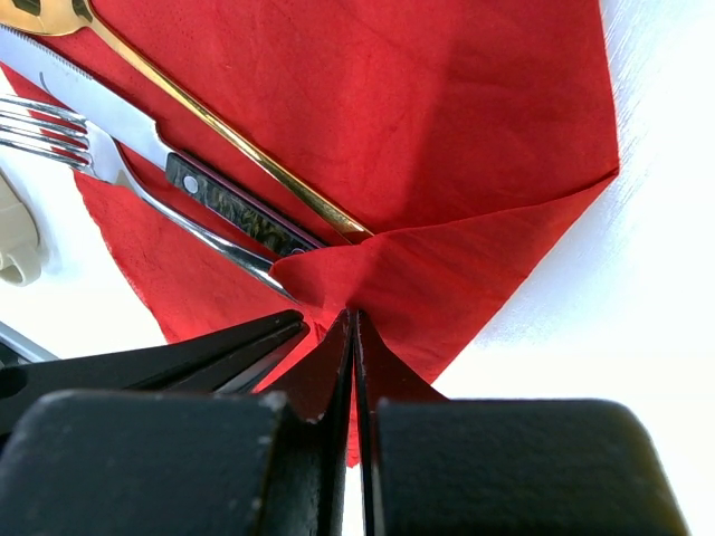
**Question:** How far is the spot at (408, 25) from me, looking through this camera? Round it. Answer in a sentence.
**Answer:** From the look of it, the spot at (408, 25) is 10 centimeters from the camera.

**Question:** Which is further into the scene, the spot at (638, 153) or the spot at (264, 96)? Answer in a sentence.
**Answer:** As for the spot at (638, 153) and the spot at (264, 96), the farther away is the spot at (264, 96).

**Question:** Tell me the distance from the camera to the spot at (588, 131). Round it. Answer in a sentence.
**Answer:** From where the picture was taken, the spot at (588, 131) is about 10 centimeters away.

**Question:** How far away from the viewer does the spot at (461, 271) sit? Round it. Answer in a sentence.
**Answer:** From the lens, the spot at (461, 271) is about 13 centimeters away.

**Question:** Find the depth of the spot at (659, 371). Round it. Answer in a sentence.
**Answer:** Measured from the camera, the spot at (659, 371) is 12 centimeters away.

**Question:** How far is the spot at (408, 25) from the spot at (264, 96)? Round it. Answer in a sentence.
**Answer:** From the spot at (408, 25) to the spot at (264, 96) it is 5 centimeters.

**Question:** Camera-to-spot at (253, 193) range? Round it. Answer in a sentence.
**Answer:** The photo places the spot at (253, 193) at a depth of 15 centimeters.

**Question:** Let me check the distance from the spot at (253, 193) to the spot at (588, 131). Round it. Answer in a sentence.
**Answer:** Measured point to point, the spot at (253, 193) and the spot at (588, 131) are 10 centimeters apart.

